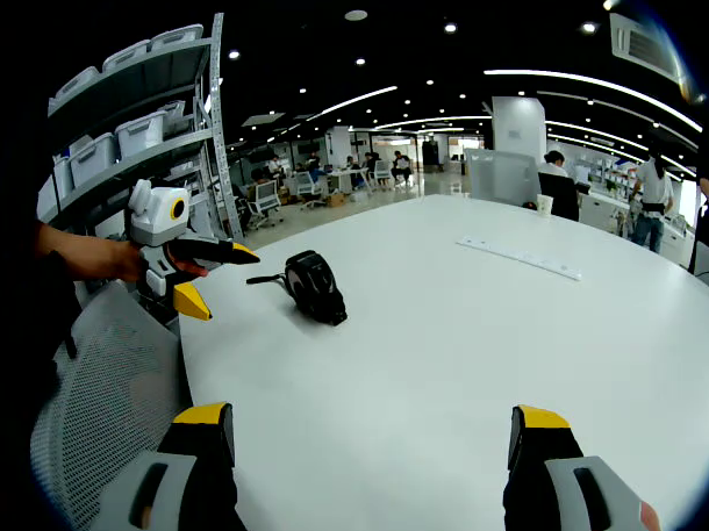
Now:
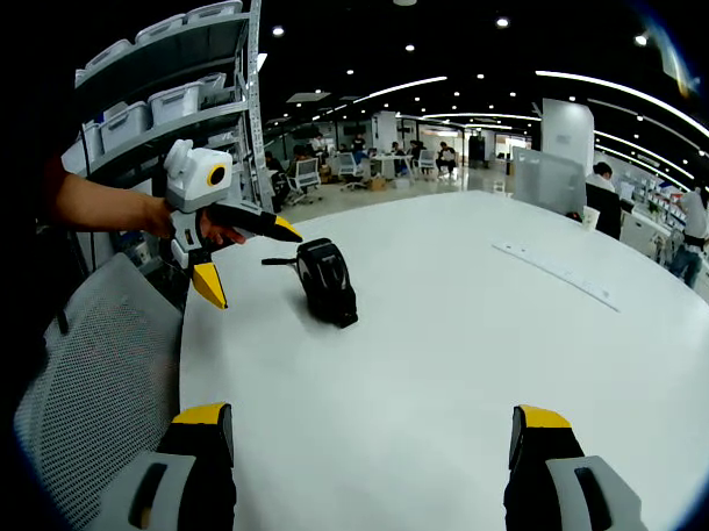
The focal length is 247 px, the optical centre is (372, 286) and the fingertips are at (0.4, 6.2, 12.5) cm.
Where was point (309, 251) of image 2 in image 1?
[299, 262]
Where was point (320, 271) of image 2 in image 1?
[310, 278]
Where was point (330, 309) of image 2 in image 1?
[322, 311]
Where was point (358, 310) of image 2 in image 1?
[346, 308]
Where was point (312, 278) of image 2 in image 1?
[303, 286]
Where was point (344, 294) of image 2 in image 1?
[333, 296]
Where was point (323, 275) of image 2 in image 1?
[314, 281]
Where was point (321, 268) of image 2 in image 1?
[311, 276]
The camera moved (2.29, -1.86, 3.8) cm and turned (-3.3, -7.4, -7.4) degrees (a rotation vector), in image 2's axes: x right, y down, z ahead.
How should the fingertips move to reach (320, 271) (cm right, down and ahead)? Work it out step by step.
In image 1: (310, 278)
Lens distortion: small
With the camera's turn undone = (310, 278) rotated by (3.3, 7.4, 7.4) degrees = (345, 258)
Disparity in x = 345 - 320 = 25 px
Pixels from centre = 345 - 372 = -27 px
Depth = (focal length × move right - pixels from centre × move ahead) / disparity = (247 × 2.29 - (-27) × 3.8) / 25 = (565.63 - (-102.6)) / 25 = 668.23 / 25 = 26.7 cm
Right of the camera ≈ -5.8 cm
Down from the camera ≈ -1.7 cm
Offset = (right, down, depth) - fingertips = (-5.8, -1.7, 26.7) - (0.4, 6.2, 12.5) = (-6.2, -7.9, 14.2) cm
Is that point where the fingertips would close? no
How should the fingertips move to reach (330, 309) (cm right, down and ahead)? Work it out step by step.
In image 1: (322, 311)
Lens distortion: small
With the camera's turn undone = (322, 311) rotated by (3.3, 7.4, 7.4) degrees = (353, 292)
Disparity in x = 353 - 330 = 23 px
Pixels from centre = 353 - 372 = -19 px
Depth = (focal length × move right - pixels from centre × move ahead) / disparity = (247 × 2.29 - (-19) × 3.8) / 23 = (565.63 - (-72.2)) / 23 = 637.83 / 23 = 27.7 cm
Right of the camera = (x - centre x) × depth / focal length = (330 - 372) × 27.7 / 247 = -4.7 cm
Down from the camera = (y - centre y) × depth / focal length = (309 - 286) × 27.7 / 247 = 2.6 cm
Offset = (right, down, depth) - fingertips = (-4.7, 2.6, 27.7) - (0.4, 6.2, 12.5) = (-5.1, -3.6, 15.2) cm
Is that point where the fingertips would close? no
